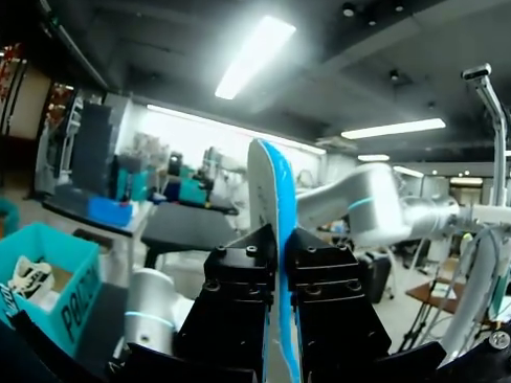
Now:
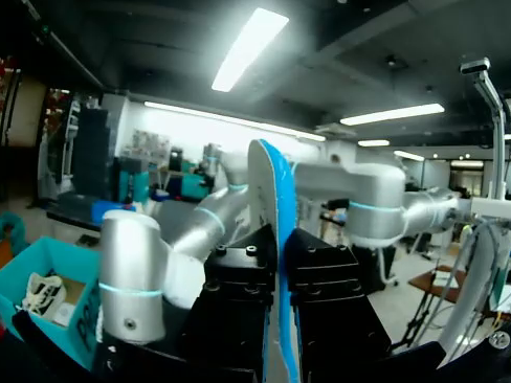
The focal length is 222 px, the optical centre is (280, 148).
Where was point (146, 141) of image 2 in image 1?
[146, 144]
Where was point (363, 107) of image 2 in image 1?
[365, 121]
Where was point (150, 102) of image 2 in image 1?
[153, 105]
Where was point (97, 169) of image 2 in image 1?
[97, 164]
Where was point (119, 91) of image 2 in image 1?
[123, 92]
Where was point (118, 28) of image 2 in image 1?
[126, 29]
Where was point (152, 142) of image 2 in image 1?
[152, 145]
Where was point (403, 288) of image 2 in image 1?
[399, 300]
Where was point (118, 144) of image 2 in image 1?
[119, 144]
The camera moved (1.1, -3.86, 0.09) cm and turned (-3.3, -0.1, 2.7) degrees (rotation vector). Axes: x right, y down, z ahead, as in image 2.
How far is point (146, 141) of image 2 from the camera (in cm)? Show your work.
In image 1: (146, 144)
Lens distortion: too large to triangulate
Depth ≈ 443.9 cm
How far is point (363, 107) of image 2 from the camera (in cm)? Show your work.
In image 1: (365, 121)
Lens distortion: too large to triangulate
Depth ≈ 440.7 cm
